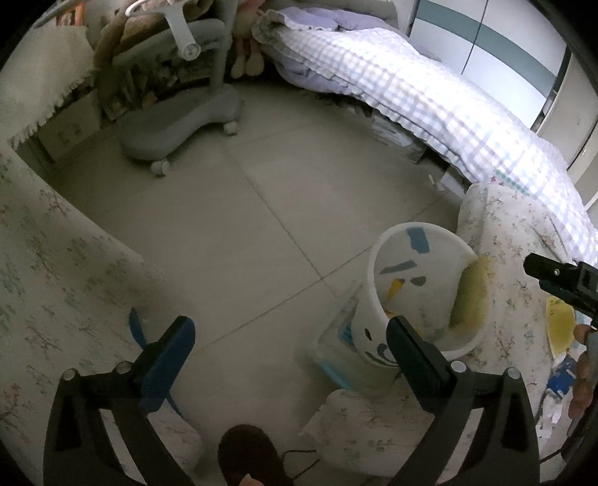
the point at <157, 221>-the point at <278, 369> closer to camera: The point at <278, 369>
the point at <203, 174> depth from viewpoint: 69.2 cm
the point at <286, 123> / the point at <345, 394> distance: 97.4 cm
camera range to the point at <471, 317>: 22.4 cm
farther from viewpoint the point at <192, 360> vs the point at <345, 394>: The point at <192, 360>
